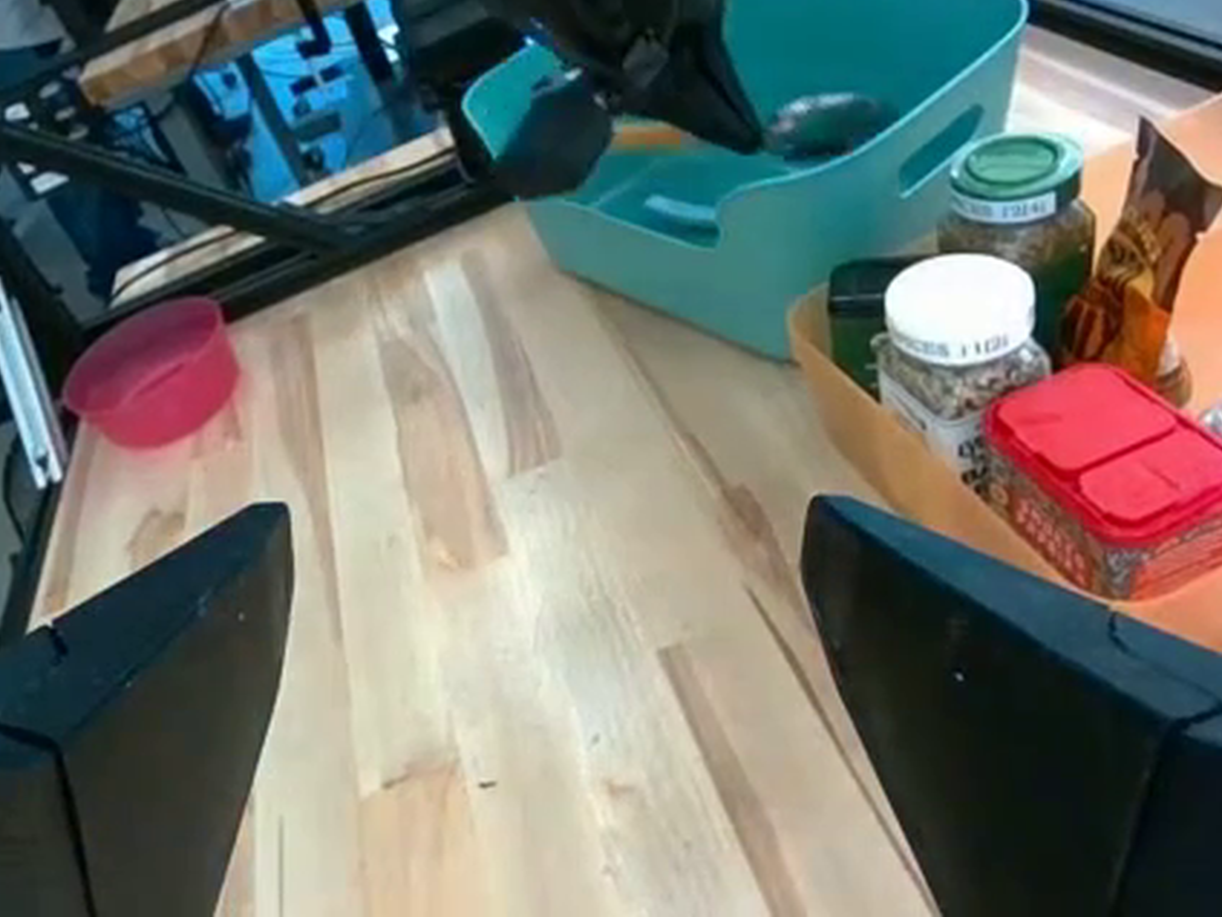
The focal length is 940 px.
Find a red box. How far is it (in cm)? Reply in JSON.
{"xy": [1122, 485], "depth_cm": 26.5}
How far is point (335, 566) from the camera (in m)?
0.476
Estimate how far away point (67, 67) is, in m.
1.636
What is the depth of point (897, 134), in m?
0.391
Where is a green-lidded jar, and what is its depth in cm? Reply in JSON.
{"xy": [1018, 220], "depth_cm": 34.5}
